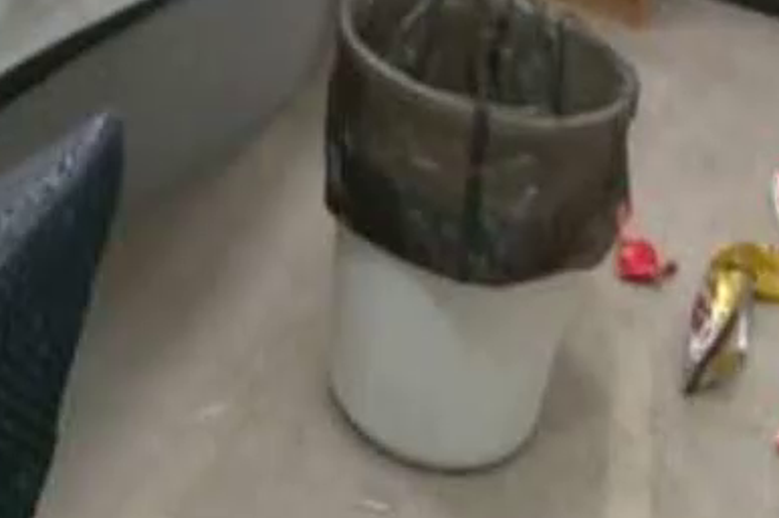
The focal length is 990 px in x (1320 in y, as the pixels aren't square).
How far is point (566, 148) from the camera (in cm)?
72.6
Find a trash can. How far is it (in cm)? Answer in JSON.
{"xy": [481, 111], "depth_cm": 69.7}
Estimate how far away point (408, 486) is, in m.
0.797
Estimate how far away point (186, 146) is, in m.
1.086
